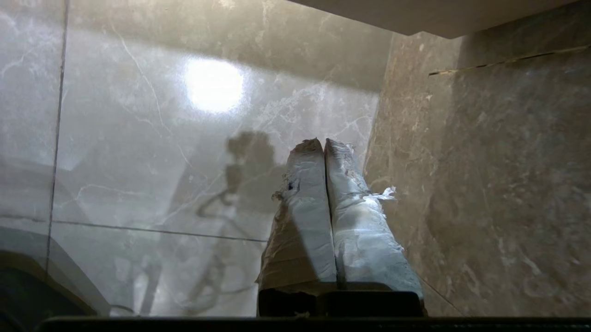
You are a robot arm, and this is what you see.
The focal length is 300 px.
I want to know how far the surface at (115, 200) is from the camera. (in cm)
roughly 51.3 centimetres
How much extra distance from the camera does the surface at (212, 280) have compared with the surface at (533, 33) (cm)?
roughly 30.0 centimetres
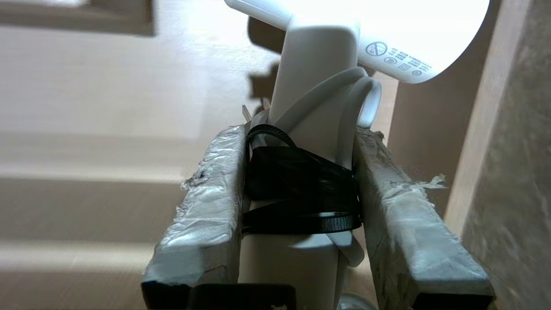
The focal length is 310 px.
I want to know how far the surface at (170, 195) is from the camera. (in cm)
roughly 30.6 centimetres
